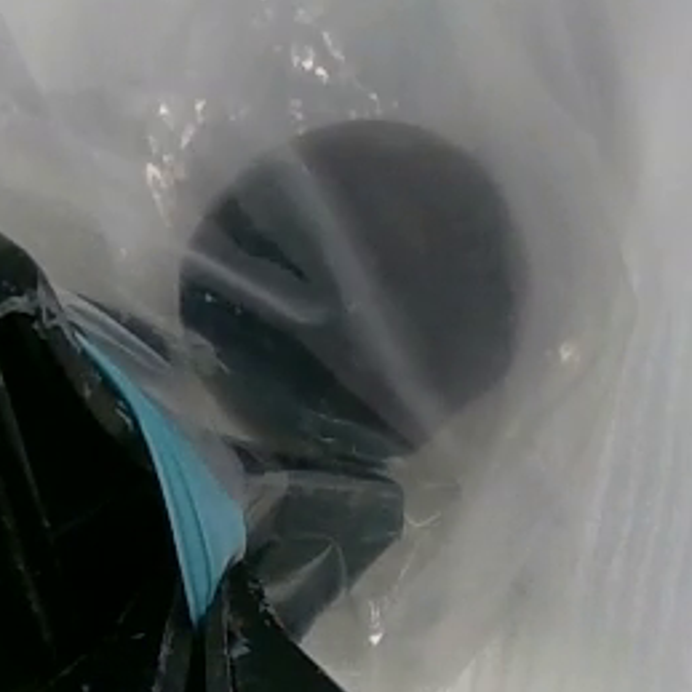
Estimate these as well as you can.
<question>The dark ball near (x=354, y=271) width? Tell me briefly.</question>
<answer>The dark ball near (x=354, y=271) measures 7.2 centimetres across.</answer>
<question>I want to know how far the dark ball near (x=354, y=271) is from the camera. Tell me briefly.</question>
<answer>The depth of the dark ball near (x=354, y=271) is 22.0 centimetres.</answer>
